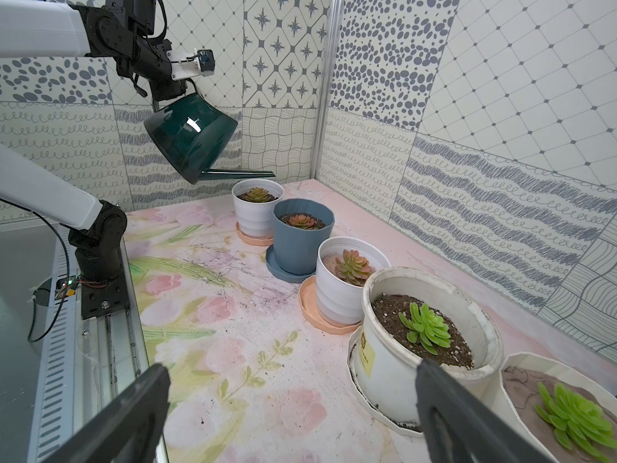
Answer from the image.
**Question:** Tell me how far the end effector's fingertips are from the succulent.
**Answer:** 35.8 cm.

